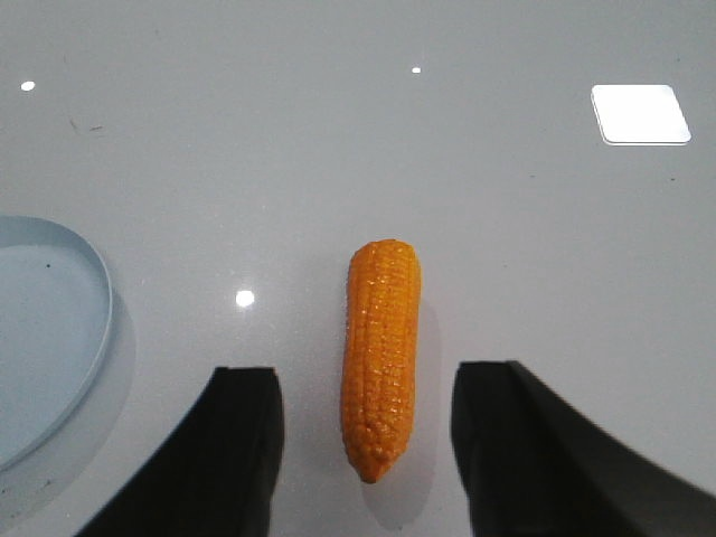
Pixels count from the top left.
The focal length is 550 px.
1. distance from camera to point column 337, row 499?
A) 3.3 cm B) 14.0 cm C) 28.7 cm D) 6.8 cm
C) 28.7 cm
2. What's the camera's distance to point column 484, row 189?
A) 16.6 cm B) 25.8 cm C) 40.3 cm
C) 40.3 cm
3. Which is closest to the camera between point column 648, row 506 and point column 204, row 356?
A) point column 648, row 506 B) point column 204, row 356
A) point column 648, row 506
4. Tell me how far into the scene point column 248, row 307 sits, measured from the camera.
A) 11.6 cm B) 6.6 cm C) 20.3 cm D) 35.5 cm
D) 35.5 cm
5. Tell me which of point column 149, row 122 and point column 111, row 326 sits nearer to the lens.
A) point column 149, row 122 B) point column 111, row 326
B) point column 111, row 326
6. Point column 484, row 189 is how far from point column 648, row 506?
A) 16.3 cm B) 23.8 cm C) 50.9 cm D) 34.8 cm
D) 34.8 cm
